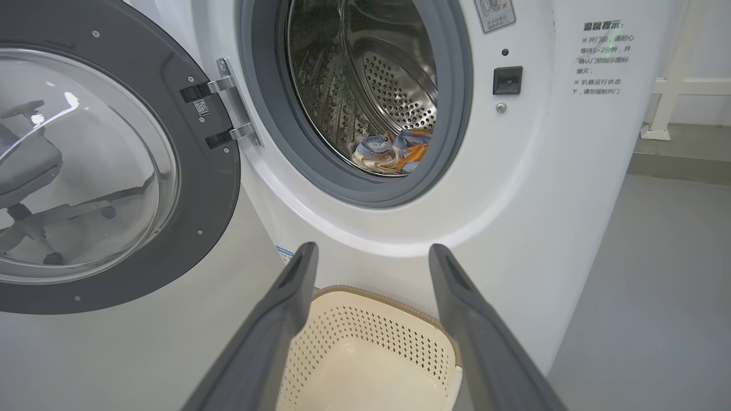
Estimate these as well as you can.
> Is distance camera to the white washing machine at pixel column 526, row 188 smaller than 0.4 metres?
yes
> Can you tell how far the cream basket at pixel column 370, row 354 is from the camera? Measure in m. Leave out the unit.
0.517
> is point column 442, row 217 nearer to camera compared to point column 201, row 253
yes
> Where along the depth axis is point column 684, row 120, counting from the camera? Measure in m. Leave out the unit.
0.739
> How much greater is the camera distance to point column 661, row 313 than to point column 418, row 226? Measure in m. Leave out the unit.
0.082
> What's the z-distance of point column 315, row 128 from the camera? Measure in m. Leave out the unit.
0.500
